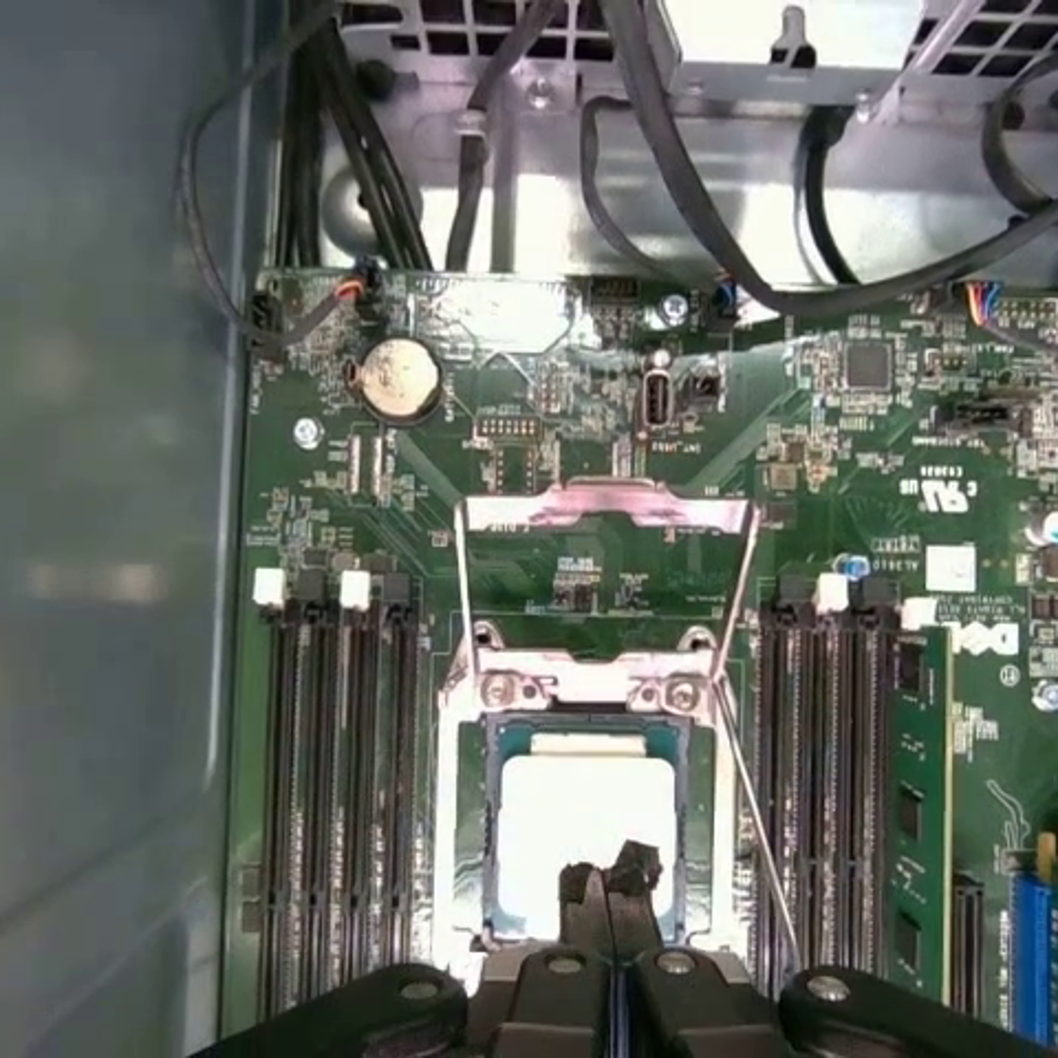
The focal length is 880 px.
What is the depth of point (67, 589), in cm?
14.9
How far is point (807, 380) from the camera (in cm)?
23.2
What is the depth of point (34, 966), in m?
0.141
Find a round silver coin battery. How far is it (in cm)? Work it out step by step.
Position in the image: (397, 375)
Opposite edges: (370, 349), (430, 409)
Apparent size = √((430 − 370)² + (409 − 349)²) = 85 px
Physical size ≈ 2.2 cm
Distance from the camera = focal length × physical size / apparent size = 880 × 2.2 / 85 = 22.8 cm
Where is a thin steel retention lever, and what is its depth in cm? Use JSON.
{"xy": [754, 818], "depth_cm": 22.2}
